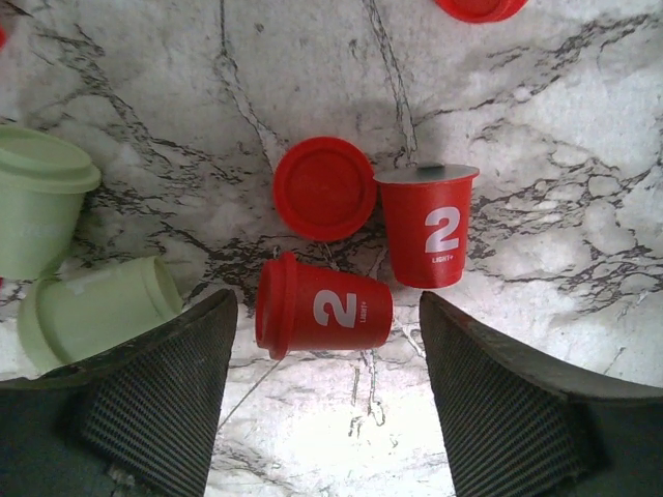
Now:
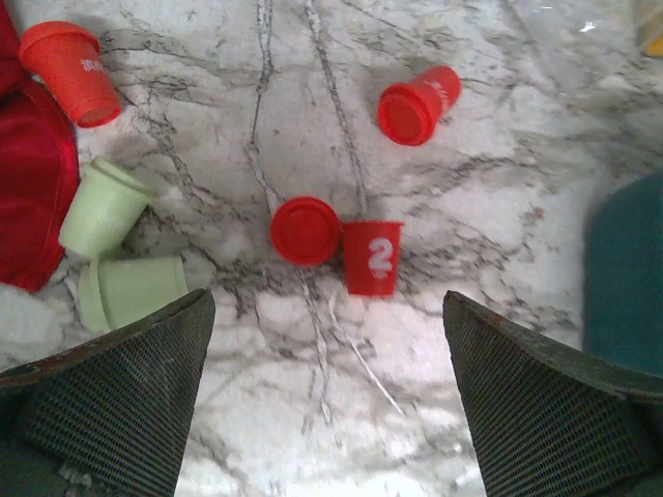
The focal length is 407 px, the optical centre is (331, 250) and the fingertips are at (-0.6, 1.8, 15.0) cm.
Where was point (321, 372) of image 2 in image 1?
[366, 367]
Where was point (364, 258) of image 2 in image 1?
[418, 239]
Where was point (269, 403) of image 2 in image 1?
[306, 408]
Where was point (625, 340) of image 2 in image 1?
out of view
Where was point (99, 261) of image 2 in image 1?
[41, 285]
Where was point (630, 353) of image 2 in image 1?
out of view
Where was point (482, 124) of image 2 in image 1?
out of view
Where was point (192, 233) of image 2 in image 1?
[165, 210]
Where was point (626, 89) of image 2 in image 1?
out of view
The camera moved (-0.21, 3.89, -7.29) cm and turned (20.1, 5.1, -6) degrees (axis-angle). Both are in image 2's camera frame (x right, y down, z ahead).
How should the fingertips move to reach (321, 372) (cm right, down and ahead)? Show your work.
Same point in image 1: (366, 367)
Lens distortion: small
Corrected for the turn = (366, 367) rotated by (-20.1, -5.1, 6) degrees = (309, 548)
Parallax in y = 548 - 372 = 176 px
Pixels from centre = 548 - 250 = 298 px
Depth = (focal length · move down - pixels from centre · move ahead) / parallax = (407 · 3.89 - 298 · (-7.29)) / 176 = (1583.23 - (-2172.42)) / 176 = 3755.65 / 176 = 21.3 cm
Right of the camera = (x - centre x) · depth / focal length = (321 - 331) · 21.3 / 407 = -0.5 cm
Down from the camera = (y - centre y) · depth / focal length = (372 - 250) · 21.3 / 407 = 6.4 cm
From the fingertips = (right, down, depth) - fingertips = (-0.5, 6.4, 21.3) - (-0.6, 1.8, 15.0) = (0.1, 4.6, 6.3) cm
Between the fingers? no
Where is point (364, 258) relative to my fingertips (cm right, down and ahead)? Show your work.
Same point in image 1: (418, 239)
Lens distortion: small
Corrected for the turn = (418, 239) rotated by (-20.1, -5.1, 6) degrees = (377, 393)
Parallax in y = 393 - 258 = 135 px
Pixels from centre = 393 - 250 = 143 px
Depth = (focal length · move down - pixels from centre · move ahead) / parallax = (407 · 3.89 - 143 · (-7.29)) / 135 = (1583.23 - (-1042.47)) / 135 = 2625.7 / 135 = 19.4 cm
Right of the camera = (x - centre x) · depth / focal length = (364 - 331) · 19.4 / 407 = 1.6 cm
Down from the camera = (y - centre y) · depth / focal length = (258 - 250) · 19.4 / 407 = 0.4 cm
From the fingertips = (right, down, depth) - fingertips = (1.6, 0.4, 19.4) - (-0.6, 1.8, 15.0) = (2.2, -1.4, 4.4) cm
Between the fingers? no
